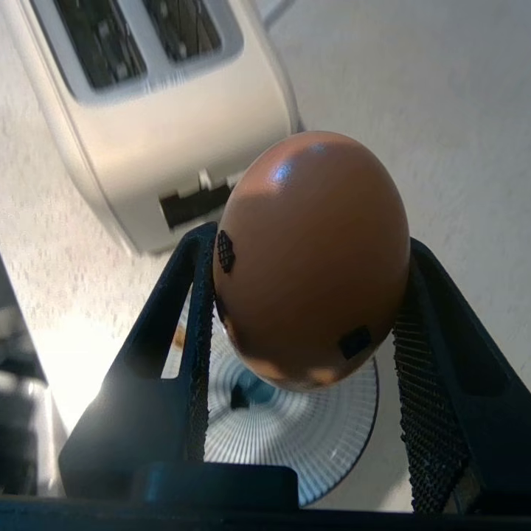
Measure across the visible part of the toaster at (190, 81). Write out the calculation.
True size ≈ 11.9 cm
Edge pixels: (57, 139), (270, 47)
Size in pixels = √((270 − 57)² + (139 − 47)²) = 232 px
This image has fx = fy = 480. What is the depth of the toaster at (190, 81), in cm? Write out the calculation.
Distance = focal length × true size / size in pixels = 480 × 11.9 / 232 = 24.6 cm
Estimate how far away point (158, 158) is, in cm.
23.7
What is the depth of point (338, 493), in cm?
38.8
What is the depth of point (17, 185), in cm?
38.3
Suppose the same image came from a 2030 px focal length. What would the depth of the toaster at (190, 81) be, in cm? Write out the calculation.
Distance = focal length × true size / size in pixels = 2030 × 11.9 / 232 = 104.1 cm
